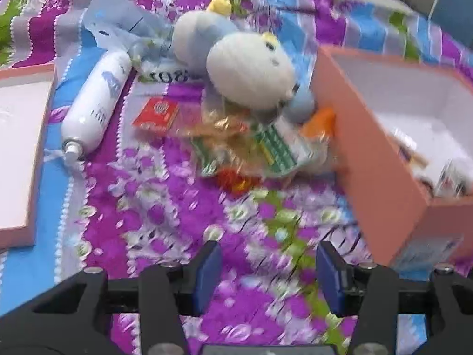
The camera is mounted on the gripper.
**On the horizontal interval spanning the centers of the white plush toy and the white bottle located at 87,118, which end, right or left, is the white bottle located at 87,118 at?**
Left.

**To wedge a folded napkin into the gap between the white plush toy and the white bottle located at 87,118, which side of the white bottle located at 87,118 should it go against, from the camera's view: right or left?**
Right.

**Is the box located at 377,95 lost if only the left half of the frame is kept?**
Yes.

